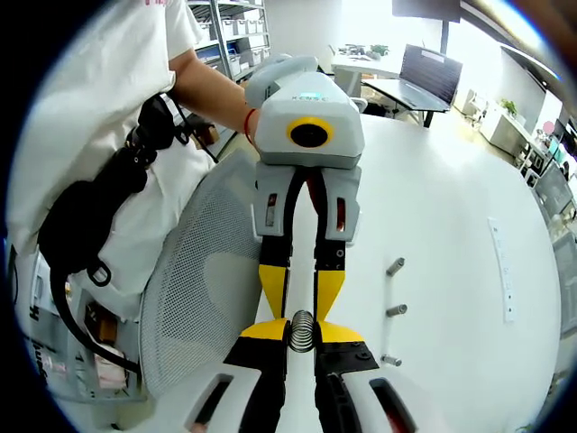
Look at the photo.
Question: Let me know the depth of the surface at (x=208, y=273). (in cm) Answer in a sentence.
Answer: Measured from the camera, the surface at (x=208, y=273) is 27.6 centimeters away.

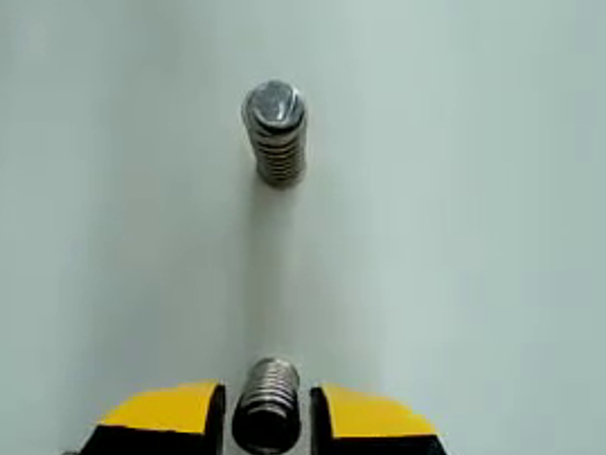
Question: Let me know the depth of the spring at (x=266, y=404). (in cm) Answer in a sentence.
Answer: Measured from the camera, the spring at (x=266, y=404) is 11.0 centimeters away.

